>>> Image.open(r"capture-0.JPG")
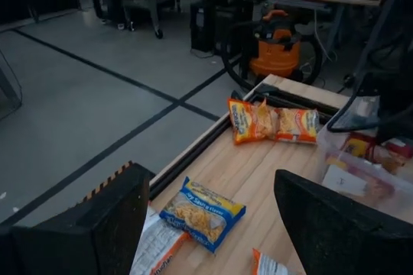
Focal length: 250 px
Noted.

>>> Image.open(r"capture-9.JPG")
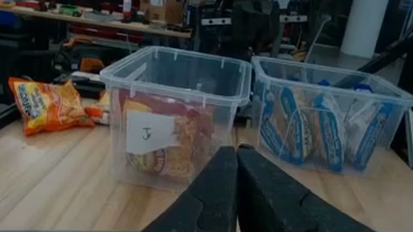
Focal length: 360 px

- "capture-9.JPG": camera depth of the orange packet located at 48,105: 25 inches
